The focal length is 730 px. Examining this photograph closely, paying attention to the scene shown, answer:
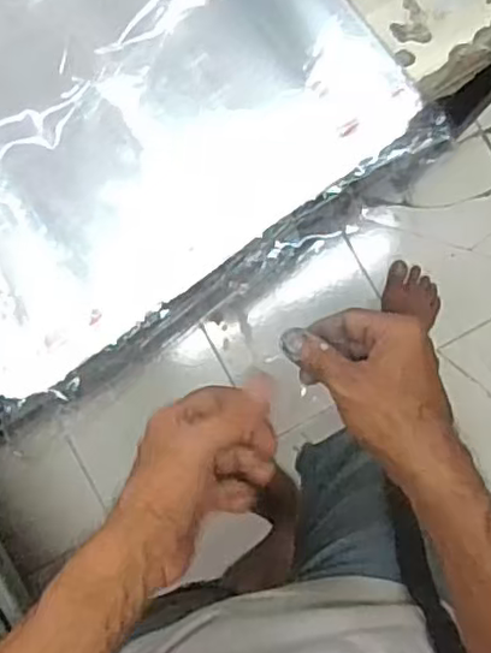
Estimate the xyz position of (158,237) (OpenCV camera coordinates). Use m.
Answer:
(-0.056, -0.057, 0.468)

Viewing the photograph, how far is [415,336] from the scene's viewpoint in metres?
0.438

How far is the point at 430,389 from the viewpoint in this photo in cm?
42.9

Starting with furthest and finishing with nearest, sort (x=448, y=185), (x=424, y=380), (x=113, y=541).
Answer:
(x=448, y=185)
(x=424, y=380)
(x=113, y=541)

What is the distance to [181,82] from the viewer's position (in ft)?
1.496

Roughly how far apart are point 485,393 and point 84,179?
0.972 m

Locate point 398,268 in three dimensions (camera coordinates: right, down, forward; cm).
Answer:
(26.5, -10.1, 125.3)

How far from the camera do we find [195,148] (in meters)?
0.462

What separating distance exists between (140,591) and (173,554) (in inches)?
0.99

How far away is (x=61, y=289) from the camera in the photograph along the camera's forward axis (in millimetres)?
457

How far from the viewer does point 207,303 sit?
1.581 ft

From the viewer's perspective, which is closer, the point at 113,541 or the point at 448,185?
the point at 113,541

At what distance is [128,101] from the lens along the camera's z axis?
1.490ft

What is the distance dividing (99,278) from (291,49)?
18.8 cm

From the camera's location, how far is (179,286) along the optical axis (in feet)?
1.540

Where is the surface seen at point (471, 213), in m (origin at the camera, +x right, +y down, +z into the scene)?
(0.392, -0.197, 1.250)

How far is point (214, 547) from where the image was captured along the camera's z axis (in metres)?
1.152

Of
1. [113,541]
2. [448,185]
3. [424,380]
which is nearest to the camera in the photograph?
[113,541]

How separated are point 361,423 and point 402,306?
2.694 feet

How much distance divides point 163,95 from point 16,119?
0.092m

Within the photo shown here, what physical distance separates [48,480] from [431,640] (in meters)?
0.583

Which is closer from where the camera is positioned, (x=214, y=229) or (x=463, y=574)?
(x=463, y=574)

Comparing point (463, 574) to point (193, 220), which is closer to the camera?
point (463, 574)
